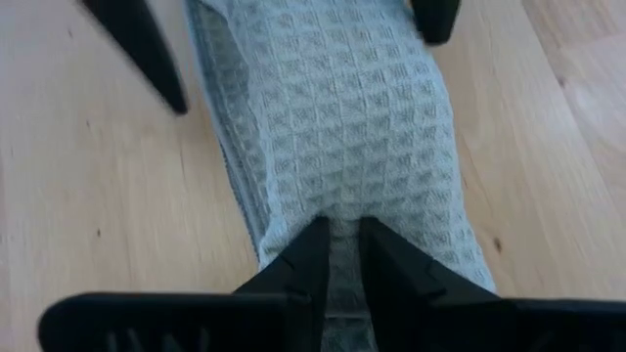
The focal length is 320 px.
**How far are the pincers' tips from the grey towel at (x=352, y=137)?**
0.034 m

